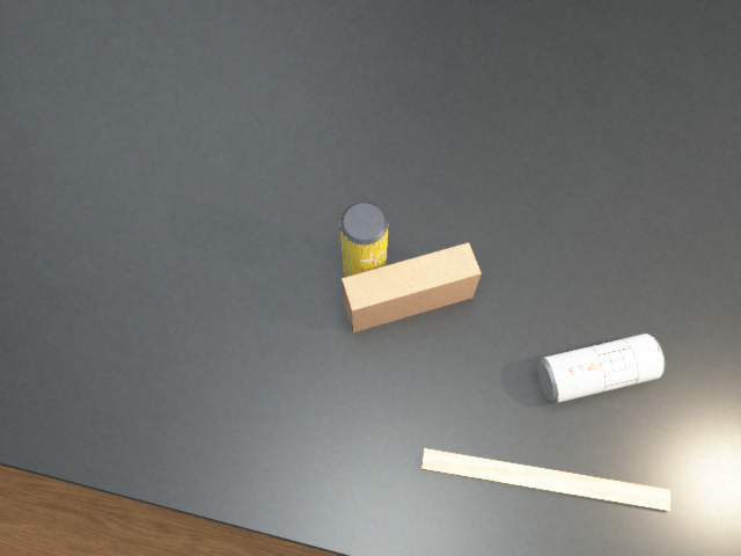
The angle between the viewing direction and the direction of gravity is 23 degrees.
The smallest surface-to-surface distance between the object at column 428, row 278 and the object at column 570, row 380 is 4 in.
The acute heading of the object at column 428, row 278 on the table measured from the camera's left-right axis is 17 degrees.
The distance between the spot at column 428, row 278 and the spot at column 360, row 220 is 4 in.
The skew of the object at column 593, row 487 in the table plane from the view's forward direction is 81 degrees.
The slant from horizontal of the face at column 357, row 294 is 0 degrees.
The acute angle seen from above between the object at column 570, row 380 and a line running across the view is 13 degrees.
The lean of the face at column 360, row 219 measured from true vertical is 90 degrees.
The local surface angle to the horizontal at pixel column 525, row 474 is 0 degrees.
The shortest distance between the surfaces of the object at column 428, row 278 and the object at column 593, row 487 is 6 in.
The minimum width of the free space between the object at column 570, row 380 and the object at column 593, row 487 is 3 in.
